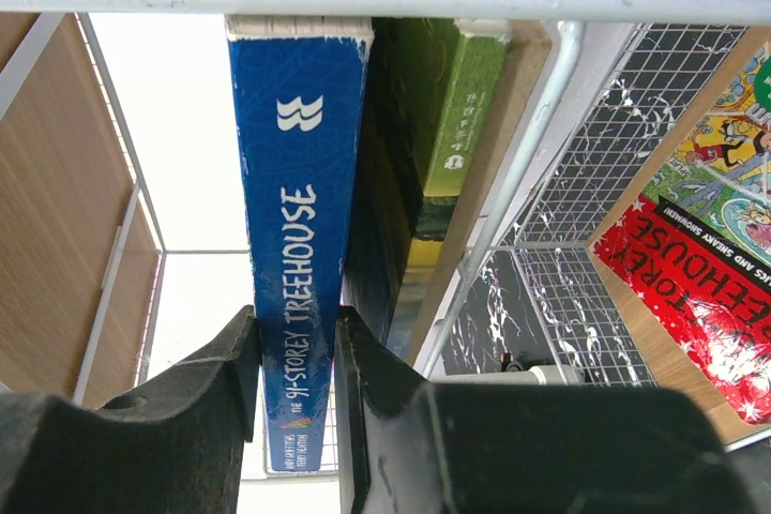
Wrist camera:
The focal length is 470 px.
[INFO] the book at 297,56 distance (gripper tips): 94 millimeters
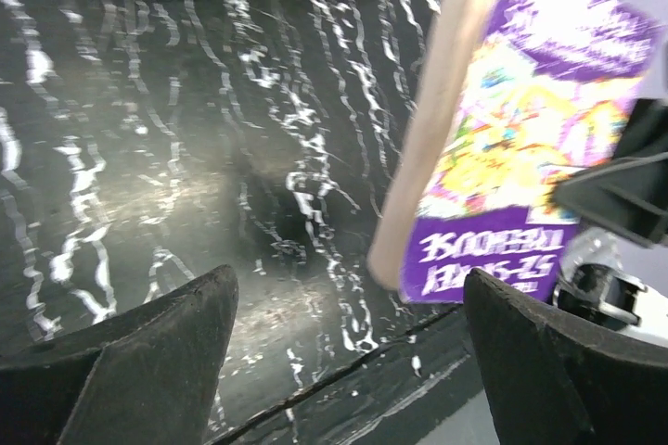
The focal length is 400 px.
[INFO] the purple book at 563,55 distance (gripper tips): 184 millimeters
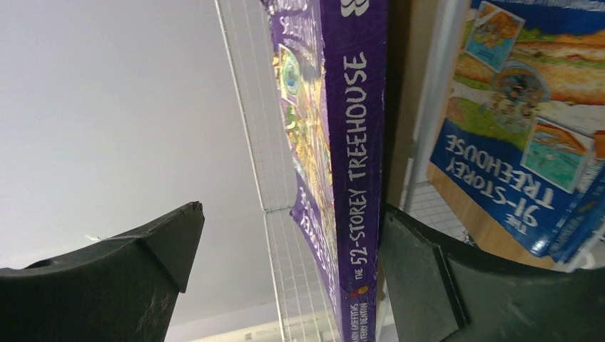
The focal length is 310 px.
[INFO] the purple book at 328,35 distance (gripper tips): 89 millimeters
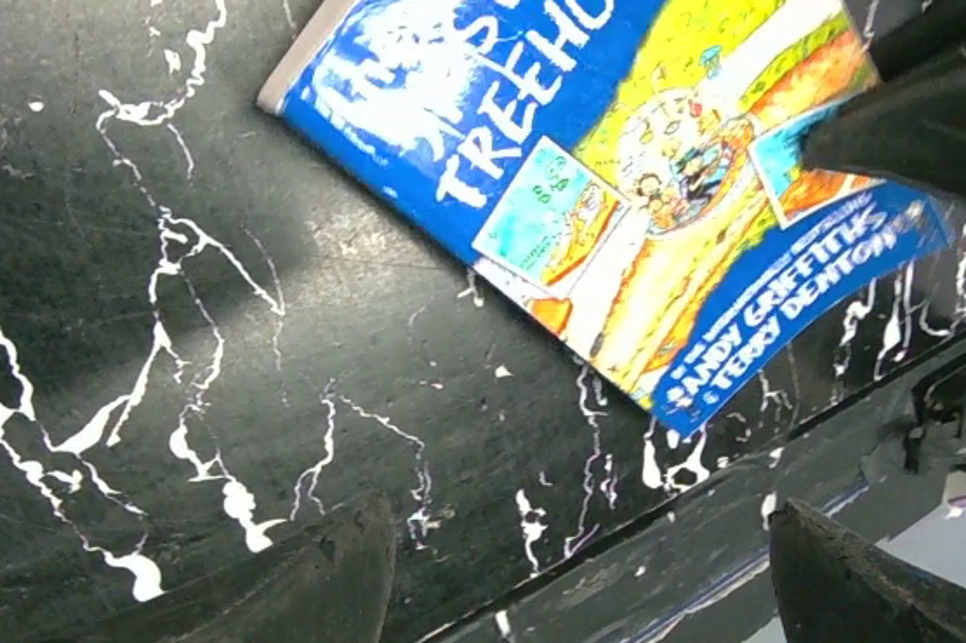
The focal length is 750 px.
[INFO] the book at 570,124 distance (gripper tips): 120 millimeters
